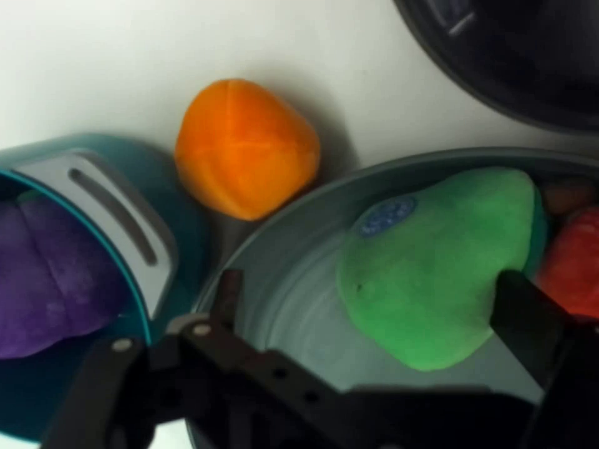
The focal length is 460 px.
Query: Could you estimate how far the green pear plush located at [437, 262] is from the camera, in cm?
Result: Roughly 14.8 cm from the viewpoint.
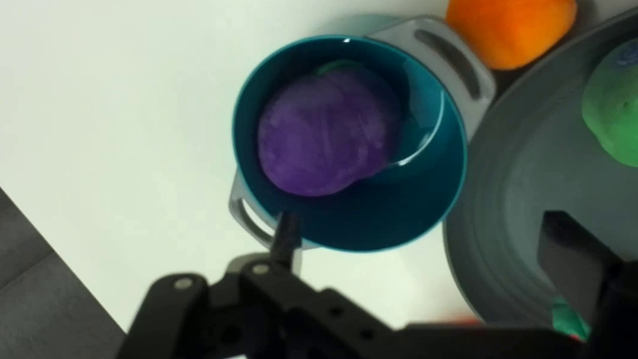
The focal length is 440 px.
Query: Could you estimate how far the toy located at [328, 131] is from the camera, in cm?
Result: Roughly 21.8 cm from the viewpoint.
